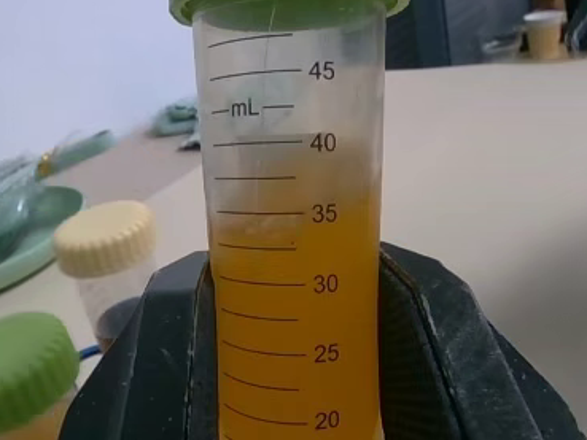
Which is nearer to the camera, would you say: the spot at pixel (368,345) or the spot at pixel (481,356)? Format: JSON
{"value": "spot at pixel (481,356)"}

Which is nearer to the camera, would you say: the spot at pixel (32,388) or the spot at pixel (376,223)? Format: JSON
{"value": "spot at pixel (376,223)"}

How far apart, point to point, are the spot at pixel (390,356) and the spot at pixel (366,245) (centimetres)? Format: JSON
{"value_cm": 1.6}

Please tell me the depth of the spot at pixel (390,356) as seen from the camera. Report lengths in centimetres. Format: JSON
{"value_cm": 8.8}

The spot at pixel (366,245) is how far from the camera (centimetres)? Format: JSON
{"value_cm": 8.9}

